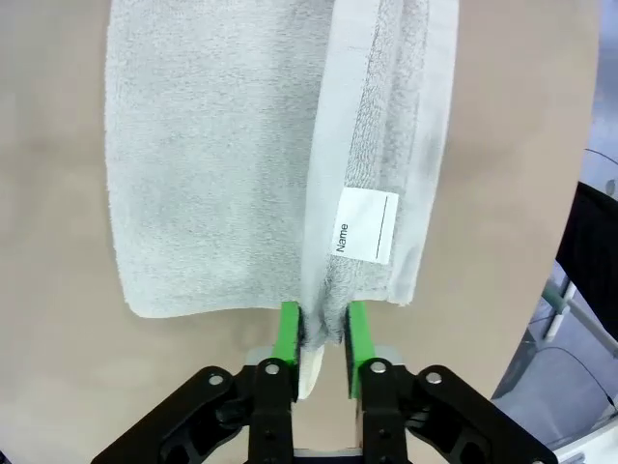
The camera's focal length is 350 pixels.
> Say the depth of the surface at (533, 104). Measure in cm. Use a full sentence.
Looking through the camera, the surface at (533, 104) is about 16.6 centimeters away.
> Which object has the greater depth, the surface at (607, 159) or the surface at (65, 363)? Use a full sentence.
Of the pair the surface at (607, 159) and the surface at (65, 363), the one farther out is the surface at (607, 159).
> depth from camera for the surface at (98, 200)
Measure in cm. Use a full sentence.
The surface at (98, 200) appears at a camera distance of 16.7 centimeters.
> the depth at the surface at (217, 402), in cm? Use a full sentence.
From the viewpoint of this photo, the surface at (217, 402) is 9.4 centimeters away.
